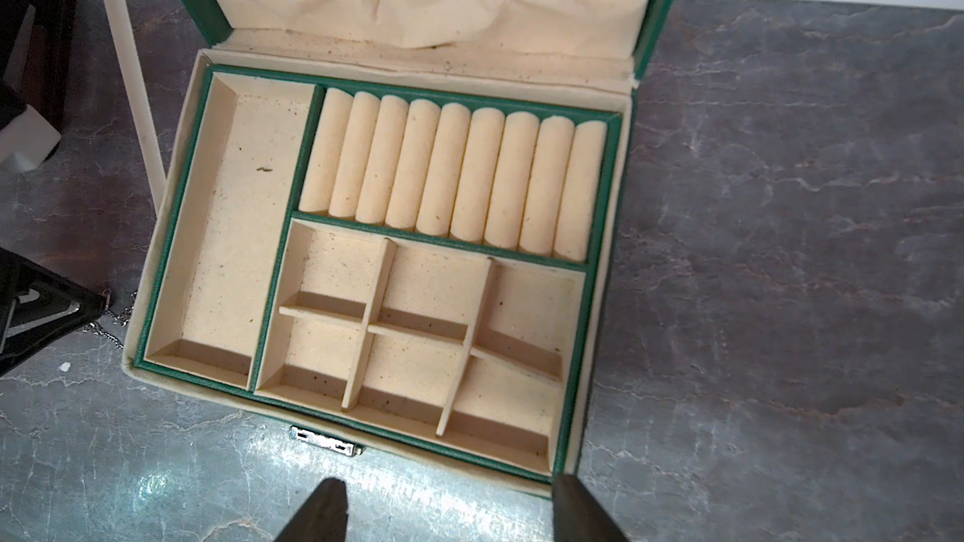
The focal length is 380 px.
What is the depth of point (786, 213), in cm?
21.0
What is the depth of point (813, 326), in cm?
20.3
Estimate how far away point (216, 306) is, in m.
0.210
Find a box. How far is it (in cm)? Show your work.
Pixel: (354, 321)
Opposite edges: (178, 127), (614, 222)
Span in pixels = sqrt((614 - 178)^2 + (222 - 127)^2) = 446 px
True span: about 22.7 cm
Distance = focal length * true span / span in pixels = 380 * 22.7 / 446 = 19.3 cm
